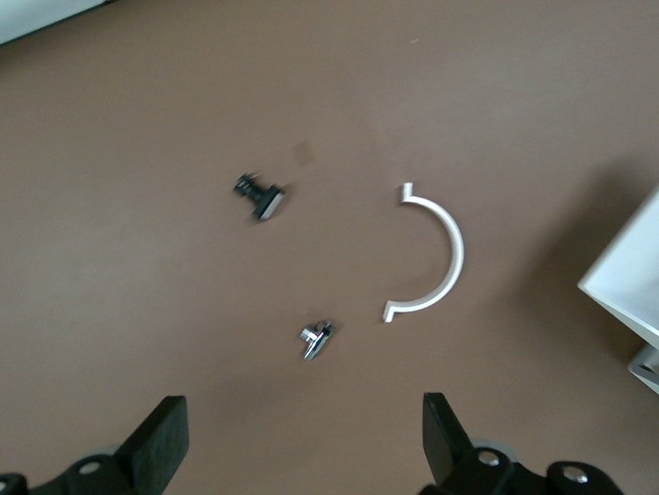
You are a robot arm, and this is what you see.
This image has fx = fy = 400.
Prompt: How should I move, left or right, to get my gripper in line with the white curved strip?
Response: right

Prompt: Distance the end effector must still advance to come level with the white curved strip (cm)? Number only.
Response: 38.6

